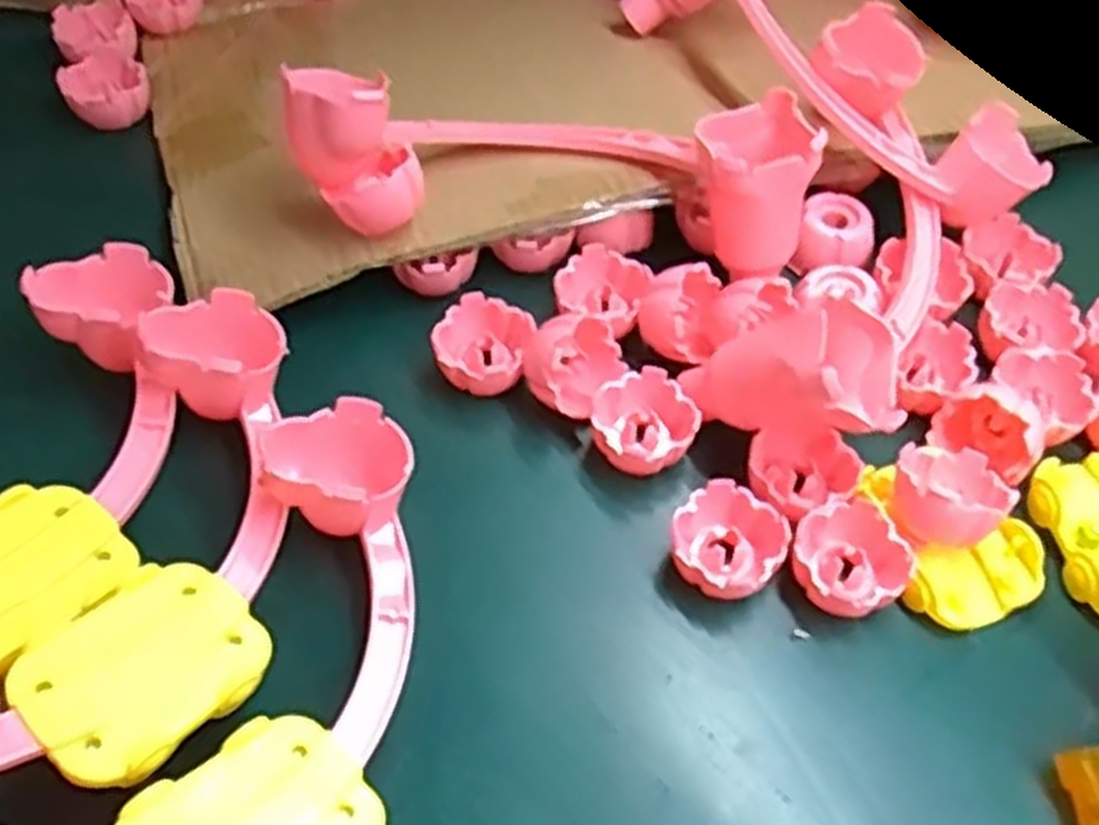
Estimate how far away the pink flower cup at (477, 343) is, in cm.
49.9
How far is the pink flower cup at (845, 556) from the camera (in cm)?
43.6
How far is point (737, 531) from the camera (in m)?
0.423
